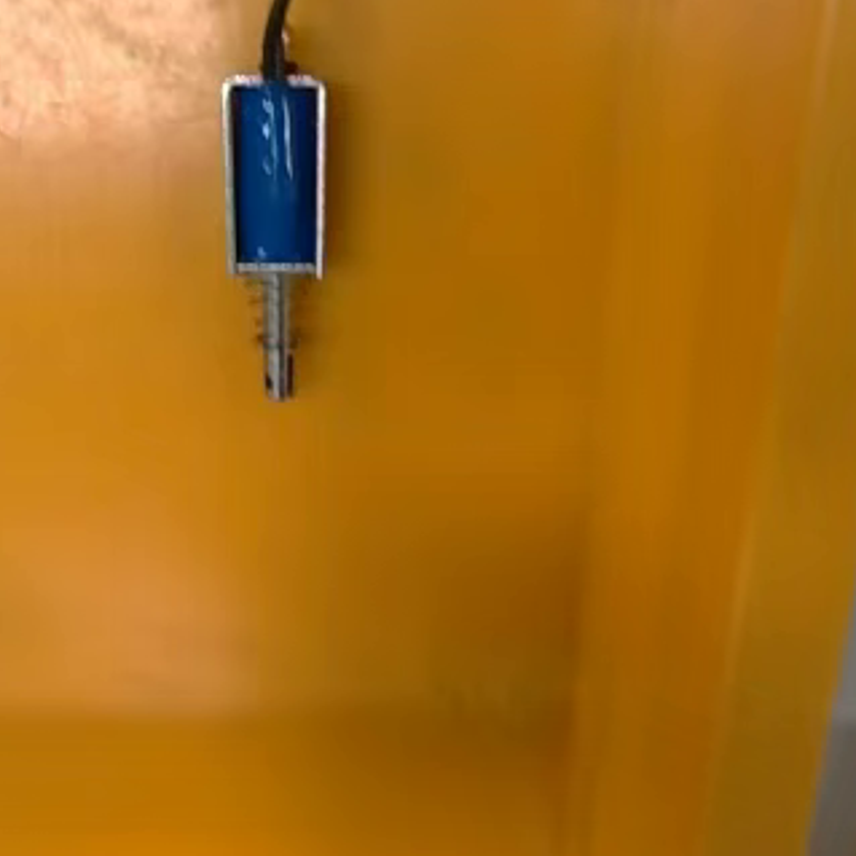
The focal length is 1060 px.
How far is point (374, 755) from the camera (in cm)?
22.3
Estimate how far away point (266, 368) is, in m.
0.181
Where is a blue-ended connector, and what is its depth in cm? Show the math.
Location: (272, 143)
Opposite edges: (273, 81), (273, 398)
Size in pixels = 398 − 81 = 317 px
Actual size ≈ 5.1 cm
Depth = focal length × actual size ÷ size in pixels = 1060 × 5.1 ÷ 317 = 17.1 cm
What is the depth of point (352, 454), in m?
0.197
